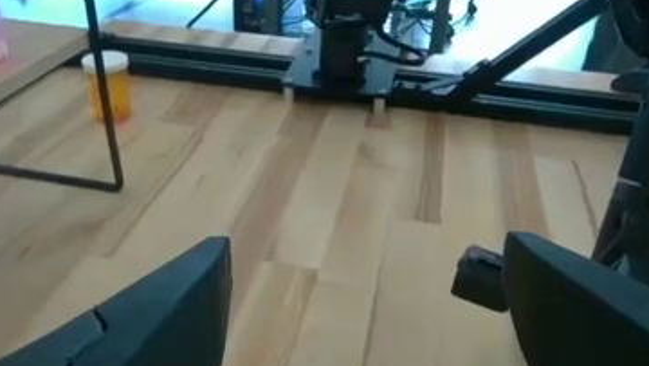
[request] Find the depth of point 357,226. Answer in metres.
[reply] 0.488m.
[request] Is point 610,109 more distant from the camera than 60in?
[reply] No.
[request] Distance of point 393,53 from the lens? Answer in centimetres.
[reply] 74.0cm.
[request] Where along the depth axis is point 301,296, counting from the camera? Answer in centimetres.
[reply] 41.8cm.
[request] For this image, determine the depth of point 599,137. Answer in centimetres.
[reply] 64.6cm.
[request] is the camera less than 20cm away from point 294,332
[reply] No.
